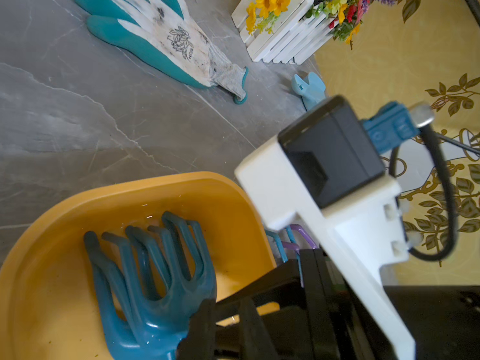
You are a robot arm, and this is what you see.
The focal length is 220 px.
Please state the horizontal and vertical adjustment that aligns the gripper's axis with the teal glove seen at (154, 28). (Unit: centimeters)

8.0 cm left, then 12.8 cm up.

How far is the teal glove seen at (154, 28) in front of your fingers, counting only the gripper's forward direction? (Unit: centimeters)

23.7 cm.

